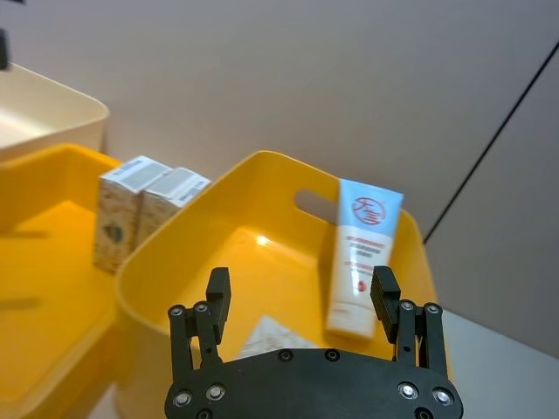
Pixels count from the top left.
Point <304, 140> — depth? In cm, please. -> 42.6 centimeters
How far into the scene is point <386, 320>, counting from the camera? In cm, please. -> 14.9 centimeters
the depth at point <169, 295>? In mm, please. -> 296 millimeters
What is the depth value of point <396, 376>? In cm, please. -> 11.0 centimeters
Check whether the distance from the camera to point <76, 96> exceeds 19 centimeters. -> yes
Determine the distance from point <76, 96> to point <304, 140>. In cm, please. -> 31.8 centimeters
